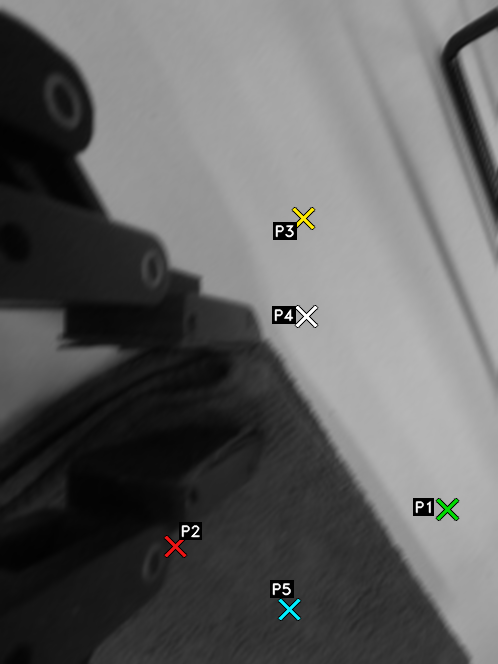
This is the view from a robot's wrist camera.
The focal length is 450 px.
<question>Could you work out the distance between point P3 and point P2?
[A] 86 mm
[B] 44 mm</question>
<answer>A</answer>
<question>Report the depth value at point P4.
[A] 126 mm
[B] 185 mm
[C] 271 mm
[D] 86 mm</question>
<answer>A</answer>
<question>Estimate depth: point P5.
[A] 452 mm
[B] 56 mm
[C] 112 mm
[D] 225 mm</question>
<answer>C</answer>
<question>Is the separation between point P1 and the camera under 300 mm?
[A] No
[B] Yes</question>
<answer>B</answer>
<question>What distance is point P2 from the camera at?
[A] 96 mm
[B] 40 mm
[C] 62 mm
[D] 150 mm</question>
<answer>A</answer>
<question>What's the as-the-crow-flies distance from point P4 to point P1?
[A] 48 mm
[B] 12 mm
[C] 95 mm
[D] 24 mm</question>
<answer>C</answer>
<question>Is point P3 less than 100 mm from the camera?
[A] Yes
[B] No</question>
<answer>B</answer>
